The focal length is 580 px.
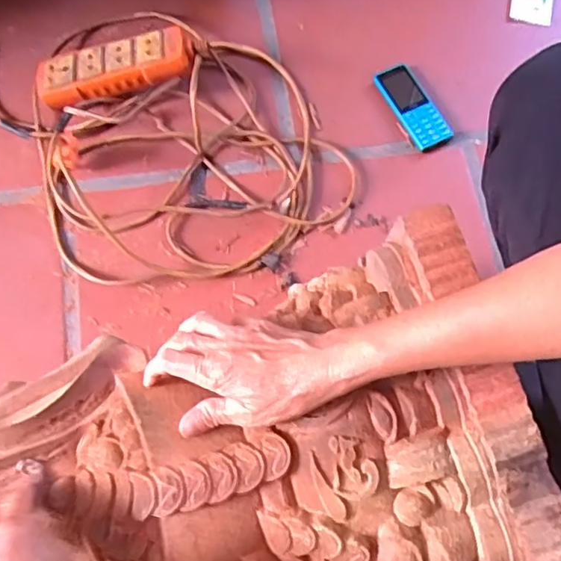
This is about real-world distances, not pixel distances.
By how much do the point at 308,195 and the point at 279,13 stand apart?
283mm

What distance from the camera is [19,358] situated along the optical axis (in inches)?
25.52

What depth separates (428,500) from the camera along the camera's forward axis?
42.4 cm

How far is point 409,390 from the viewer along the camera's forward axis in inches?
17.34

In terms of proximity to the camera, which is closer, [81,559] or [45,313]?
[81,559]

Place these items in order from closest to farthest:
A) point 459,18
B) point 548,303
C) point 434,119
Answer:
point 548,303 → point 434,119 → point 459,18

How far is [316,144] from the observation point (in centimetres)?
74.2

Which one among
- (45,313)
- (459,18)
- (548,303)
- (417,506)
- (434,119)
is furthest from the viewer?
(459,18)

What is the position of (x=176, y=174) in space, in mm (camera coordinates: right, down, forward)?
(-129, -131, 718)

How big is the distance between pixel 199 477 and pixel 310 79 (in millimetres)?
551

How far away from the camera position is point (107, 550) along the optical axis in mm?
444

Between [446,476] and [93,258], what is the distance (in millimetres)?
462

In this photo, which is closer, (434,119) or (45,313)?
(45,313)

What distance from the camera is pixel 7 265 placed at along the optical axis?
26.96 inches

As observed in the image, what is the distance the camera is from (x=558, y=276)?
0.35 m

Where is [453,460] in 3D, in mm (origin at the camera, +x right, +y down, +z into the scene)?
(127, 132, 426)

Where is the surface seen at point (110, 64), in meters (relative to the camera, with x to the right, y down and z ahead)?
(-0.204, -0.259, 0.695)

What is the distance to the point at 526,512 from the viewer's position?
40.9 centimetres

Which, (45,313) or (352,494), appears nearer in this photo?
(352,494)

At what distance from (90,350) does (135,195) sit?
9.78 inches

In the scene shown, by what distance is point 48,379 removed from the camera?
509mm

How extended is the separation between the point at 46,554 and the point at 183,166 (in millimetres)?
470

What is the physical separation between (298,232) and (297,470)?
0.33 m
